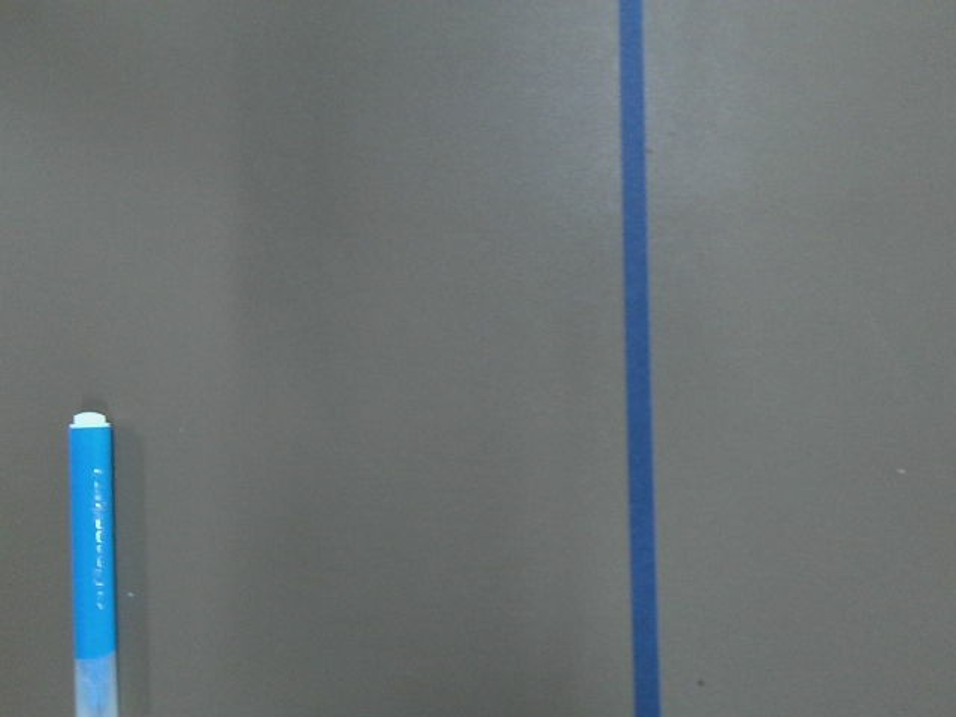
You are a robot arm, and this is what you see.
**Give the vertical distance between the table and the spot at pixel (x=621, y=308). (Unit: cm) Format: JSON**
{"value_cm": 0.0}

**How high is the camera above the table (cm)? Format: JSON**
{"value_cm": 28.9}

